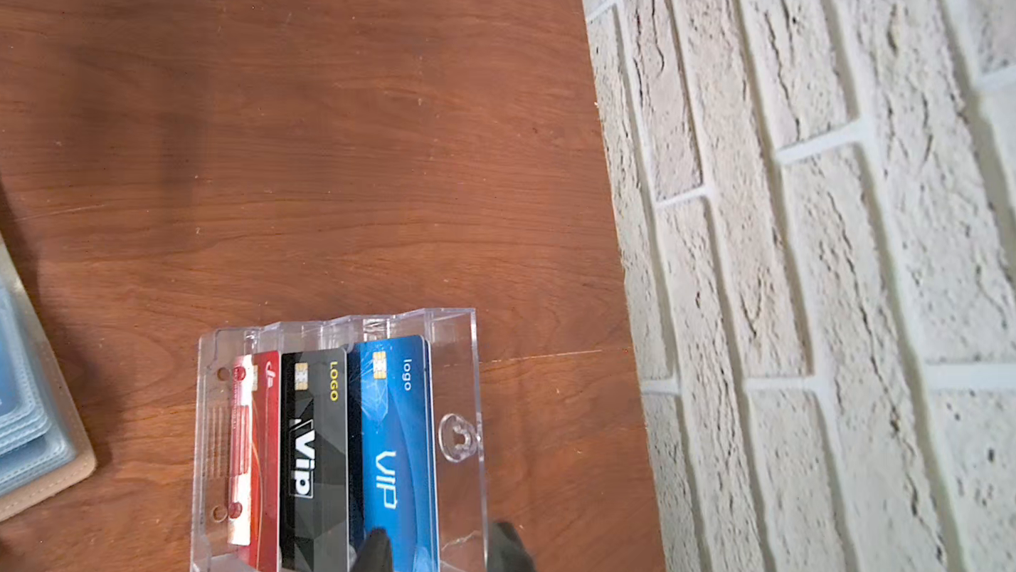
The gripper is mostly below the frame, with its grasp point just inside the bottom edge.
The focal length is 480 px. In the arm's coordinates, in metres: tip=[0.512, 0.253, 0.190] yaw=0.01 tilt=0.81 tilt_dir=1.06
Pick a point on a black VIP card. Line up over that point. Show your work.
Black VIP card: pixel (314, 454)
Spot straight below the gripper: (448, 555)
Offset right in the image ≈ -0.001 m
Offset up in the image ≈ 0.006 m
Image right, in the arm's axes = (cos(yaw), sin(yaw)) = (cos(0.01), sin(0.01)) = (1.000, 0.010)
Image up, in the arm's axes = (-sin(yaw), cos(yaw)) = (-0.010, 1.000)
Move = offset right × image right + offset up × image up = -0.001 × (1.000, 0.010) + 0.006 × (-0.010, 1.000) = (-0.001, 0.006) m
New position = tip + move = (0.512, 0.253) + (-0.001, 0.006) = (0.511, 0.259) m
Length of the move = √((-0.001)² + 0.006²) = 0.006 m
Lined up to begin with (within 0.02 m)? 0.006 < 0.02, so yes
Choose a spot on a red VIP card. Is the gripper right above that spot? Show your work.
Red VIP card: pixel (267, 454)
Spot straight below the gripper: (448, 555)
Offset right in the image ≈ -0.016 m
Offset up in the image ≈ 0.004 m
Image right, in the arm's axes = (cos(yaw), sin(yaw)) = (cos(0.01), sin(0.01)) = (1.000, 0.010)
Image up, in the arm's axes = (-sin(yaw), cos(yaw)) = (-0.010, 1.000)
Move = offset right × image right + offset up × image up = -0.016 × (1.000, 0.010) + 0.004 × (-0.010, 1.000) = (-0.016, 0.004) m
New position = tip + move = (0.512, 0.253) + (-0.016, 0.004) = (0.496, 0.257) m
Length of the move = √((-0.016)² + 0.004²) = 0.016 m
Lined up (within 0.02 m)? 0.016 < 0.02, so yes
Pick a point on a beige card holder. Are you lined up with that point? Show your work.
Beige card holder: pixel (36, 454)
Spot straight below the gripper: (448, 555)
Offset right in the image ≈ -0.101 m
Offset up in the image ≈ 0.006 m
Image right, in the arm's axes = (cos(yaw), sin(yaw)) = (cos(0.01), sin(0.01)) = (1.000, 0.010)
Image up, in the arm's axes = (-sin(yaw), cos(yaw)) = (-0.010, 1.000)
Move = offset right × image right + offset up × image up = -0.101 × (1.000, 0.010) + 0.006 × (-0.010, 1.000) = (-0.101, 0.005) m
New position = tip + move = (0.512, 0.253) + (-0.101, 0.005) = (0.411, 0.258) m
Length of the move = √((-0.101)² + 0.005²) = 0.101 m
Lined up (within 0.02 m)? 0.101 ≥ 0.02, so no
